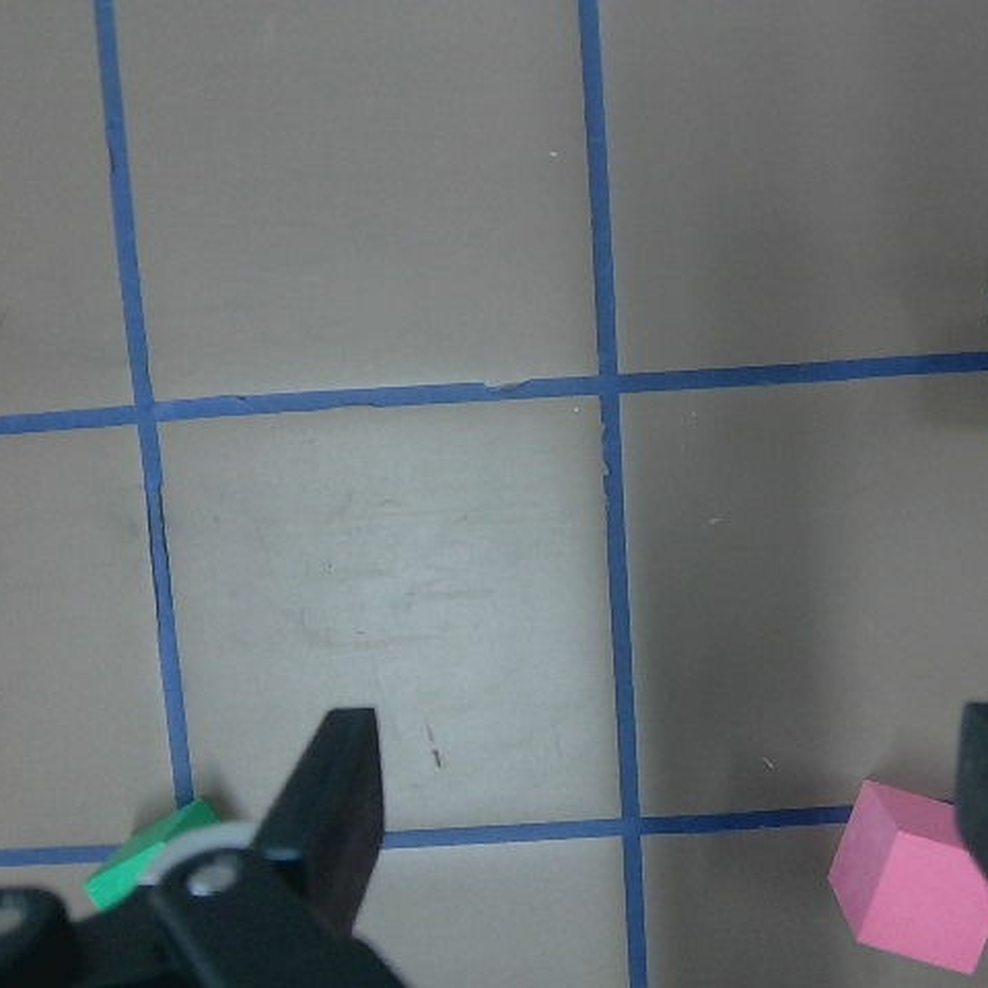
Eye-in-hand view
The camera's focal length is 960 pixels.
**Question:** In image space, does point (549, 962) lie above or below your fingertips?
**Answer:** below

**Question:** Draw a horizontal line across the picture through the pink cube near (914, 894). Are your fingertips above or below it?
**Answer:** above

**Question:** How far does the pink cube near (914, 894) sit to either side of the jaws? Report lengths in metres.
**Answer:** 0.132 m right

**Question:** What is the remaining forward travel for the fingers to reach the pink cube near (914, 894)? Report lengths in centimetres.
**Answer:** 26.2 cm

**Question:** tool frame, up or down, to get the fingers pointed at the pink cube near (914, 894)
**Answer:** down

